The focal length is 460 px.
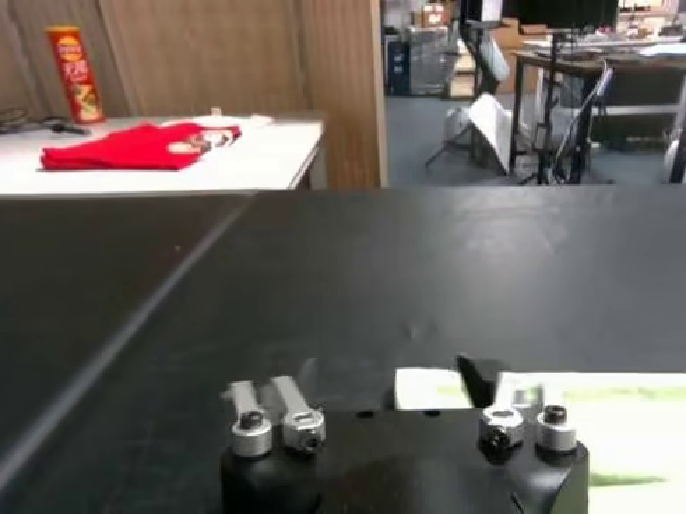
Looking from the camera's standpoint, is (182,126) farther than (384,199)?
Yes

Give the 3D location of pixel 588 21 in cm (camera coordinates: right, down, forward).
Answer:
(101.3, -96.9, 182.0)

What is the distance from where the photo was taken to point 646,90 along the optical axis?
3.366 m

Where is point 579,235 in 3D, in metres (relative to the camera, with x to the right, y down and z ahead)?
(0.224, -0.021, 0.420)

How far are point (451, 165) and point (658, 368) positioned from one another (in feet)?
10.612

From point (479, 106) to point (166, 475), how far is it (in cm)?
325.9

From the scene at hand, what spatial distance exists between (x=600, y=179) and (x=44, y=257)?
3129 mm

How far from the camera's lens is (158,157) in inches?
28.69

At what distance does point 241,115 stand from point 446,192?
26.01 inches

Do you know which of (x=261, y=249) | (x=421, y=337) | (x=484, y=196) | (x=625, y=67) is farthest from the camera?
(x=625, y=67)

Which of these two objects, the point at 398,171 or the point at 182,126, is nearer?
the point at 182,126

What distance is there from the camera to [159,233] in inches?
19.57

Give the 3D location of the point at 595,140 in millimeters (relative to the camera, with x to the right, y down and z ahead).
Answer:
(2071, -955, 3622)

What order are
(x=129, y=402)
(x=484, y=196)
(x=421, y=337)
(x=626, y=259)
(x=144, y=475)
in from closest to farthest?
(x=144, y=475)
(x=129, y=402)
(x=421, y=337)
(x=626, y=259)
(x=484, y=196)

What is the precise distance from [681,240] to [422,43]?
6.156 meters

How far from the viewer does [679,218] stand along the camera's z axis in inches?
17.05

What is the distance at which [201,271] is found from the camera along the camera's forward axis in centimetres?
41.3

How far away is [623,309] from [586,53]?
2.474 meters

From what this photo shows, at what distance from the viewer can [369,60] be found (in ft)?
2.979

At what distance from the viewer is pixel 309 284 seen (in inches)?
14.99

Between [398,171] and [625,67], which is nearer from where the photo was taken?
[625,67]

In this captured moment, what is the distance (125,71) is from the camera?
126.0cm

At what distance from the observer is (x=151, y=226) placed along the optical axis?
1.691 feet
